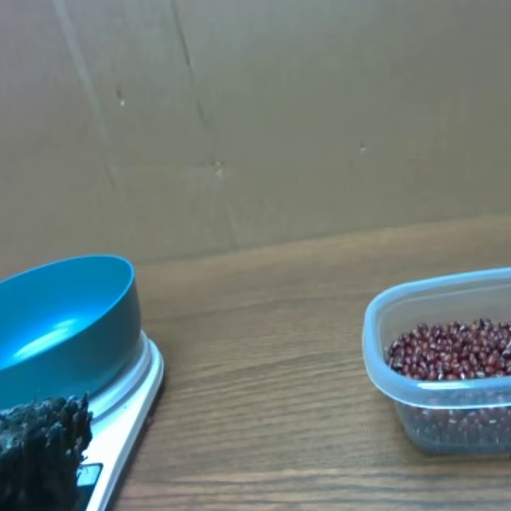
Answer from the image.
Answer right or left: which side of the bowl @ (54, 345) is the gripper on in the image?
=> Right.
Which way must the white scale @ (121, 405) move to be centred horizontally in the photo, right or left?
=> Right.
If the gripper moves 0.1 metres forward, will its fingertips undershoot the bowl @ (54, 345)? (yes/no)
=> Yes.
